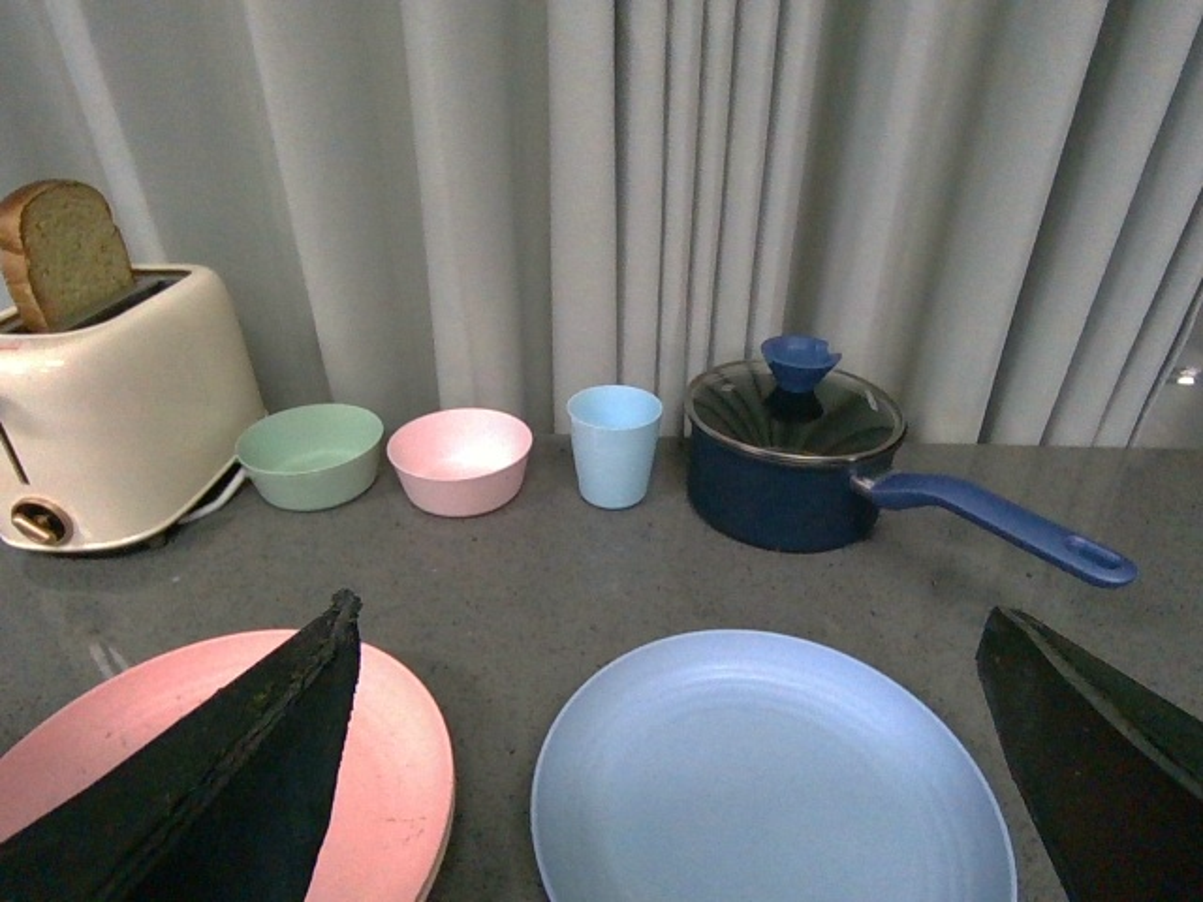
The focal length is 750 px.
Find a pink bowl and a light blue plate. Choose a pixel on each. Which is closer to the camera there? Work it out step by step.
Pink bowl: pixel (459, 461), depth ≈ 66.3 cm
Light blue plate: pixel (771, 780), depth ≈ 39.1 cm
Comparison: 39.1 < 66.3
Closer to the camera: light blue plate
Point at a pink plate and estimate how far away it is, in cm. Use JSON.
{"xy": [395, 752], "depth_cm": 38.6}
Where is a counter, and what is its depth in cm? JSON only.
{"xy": [564, 564], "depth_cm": 55.5}
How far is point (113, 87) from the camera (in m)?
0.57
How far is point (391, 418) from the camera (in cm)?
75.5
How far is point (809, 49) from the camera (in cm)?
55.0
